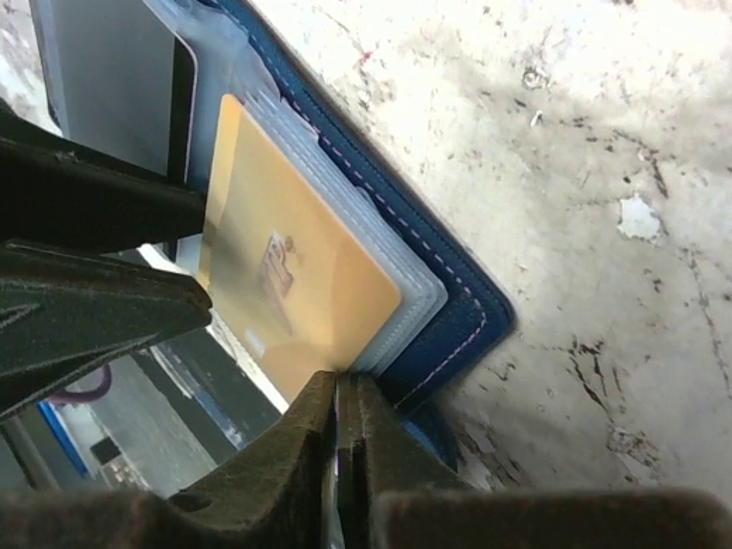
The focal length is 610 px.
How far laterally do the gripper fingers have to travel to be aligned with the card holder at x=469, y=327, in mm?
right 24
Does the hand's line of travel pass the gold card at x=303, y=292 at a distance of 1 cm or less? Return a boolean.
False
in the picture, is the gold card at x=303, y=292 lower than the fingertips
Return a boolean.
False
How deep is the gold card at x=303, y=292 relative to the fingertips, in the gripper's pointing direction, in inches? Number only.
0.4
